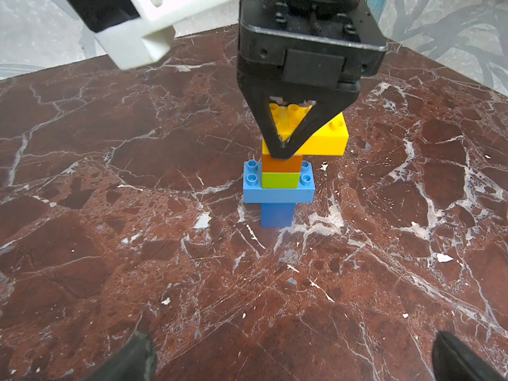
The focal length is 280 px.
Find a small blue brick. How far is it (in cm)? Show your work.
Location: (276, 212)
Edges: (261, 215), (293, 215)
Size in pixels = 293 - 261 = 32 px
Actual size ~ 3.2 cm
Distance = focal length * actual size / size in pixels = 280 * 3.2 / 32 = 28.0 cm
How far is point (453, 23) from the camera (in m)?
0.60
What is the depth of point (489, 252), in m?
0.29
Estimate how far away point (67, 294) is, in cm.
22.5
